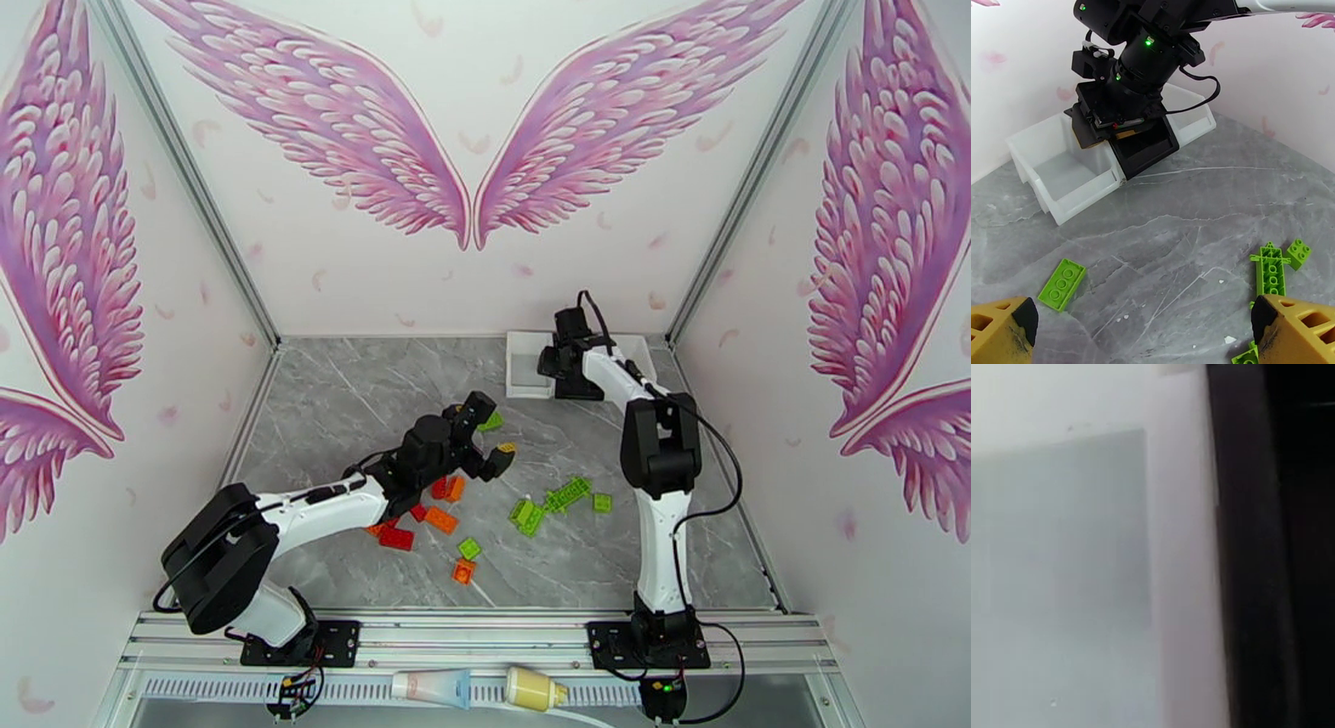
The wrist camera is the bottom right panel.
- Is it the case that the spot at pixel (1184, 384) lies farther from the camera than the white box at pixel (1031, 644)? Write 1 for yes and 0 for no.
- 0
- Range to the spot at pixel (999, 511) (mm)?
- 187 mm from the camera.
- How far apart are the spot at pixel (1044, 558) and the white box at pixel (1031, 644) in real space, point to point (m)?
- Straight line: 0.026 m.
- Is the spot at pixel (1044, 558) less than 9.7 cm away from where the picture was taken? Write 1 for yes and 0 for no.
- 0
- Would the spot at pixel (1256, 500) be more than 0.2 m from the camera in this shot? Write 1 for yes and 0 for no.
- 0
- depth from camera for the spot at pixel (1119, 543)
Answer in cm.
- 17.6 cm from the camera.
